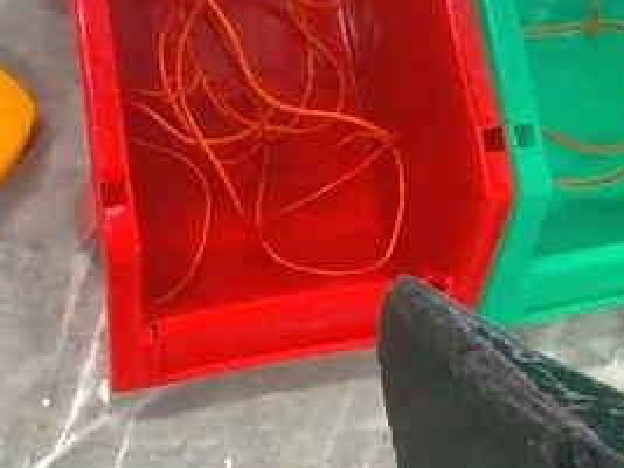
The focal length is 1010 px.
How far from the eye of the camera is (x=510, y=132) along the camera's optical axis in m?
0.306

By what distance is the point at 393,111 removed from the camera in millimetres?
350

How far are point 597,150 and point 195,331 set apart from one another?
179mm

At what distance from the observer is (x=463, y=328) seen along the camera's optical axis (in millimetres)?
120

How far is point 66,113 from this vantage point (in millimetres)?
344

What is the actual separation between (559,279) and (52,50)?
188 millimetres

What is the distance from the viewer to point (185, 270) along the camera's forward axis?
1.138 ft

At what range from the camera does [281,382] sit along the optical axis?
1.175 ft

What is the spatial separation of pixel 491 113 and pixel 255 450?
139 millimetres

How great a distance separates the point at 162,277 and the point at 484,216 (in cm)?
10.9

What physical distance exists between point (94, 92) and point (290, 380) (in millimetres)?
137

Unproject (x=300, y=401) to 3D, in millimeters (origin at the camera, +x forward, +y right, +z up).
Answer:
(360, -6, -58)

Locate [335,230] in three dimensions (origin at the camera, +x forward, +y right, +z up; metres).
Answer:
(0.366, 0.007, 0.002)

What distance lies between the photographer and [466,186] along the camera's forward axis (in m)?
0.312

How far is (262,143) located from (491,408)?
260mm

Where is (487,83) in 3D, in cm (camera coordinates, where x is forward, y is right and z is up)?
(30.7, 5.0, 4.5)

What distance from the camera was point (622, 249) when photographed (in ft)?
1.154

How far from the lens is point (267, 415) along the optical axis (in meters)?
0.355
